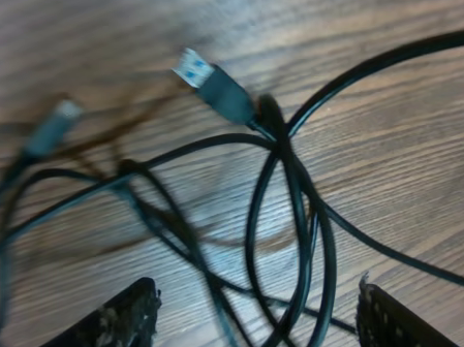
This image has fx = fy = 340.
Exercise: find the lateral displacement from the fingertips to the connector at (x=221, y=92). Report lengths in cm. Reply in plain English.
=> The left/right gap between the gripper fingers and the connector at (x=221, y=92) measures 2.0 centimetres left.
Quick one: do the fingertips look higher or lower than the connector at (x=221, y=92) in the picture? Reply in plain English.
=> In the picture, the fingertips appear lower than the connector at (x=221, y=92).
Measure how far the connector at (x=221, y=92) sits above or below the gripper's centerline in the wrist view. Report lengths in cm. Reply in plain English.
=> According to the wrist camera, the connector at (x=221, y=92) sits relative to the claw's center line at 3.8 centimetres up.
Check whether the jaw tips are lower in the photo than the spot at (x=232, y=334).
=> No.
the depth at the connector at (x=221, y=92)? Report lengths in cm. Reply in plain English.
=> Along the camera's viewing axis, the connector at (x=221, y=92) is 16.5 centimetres out.
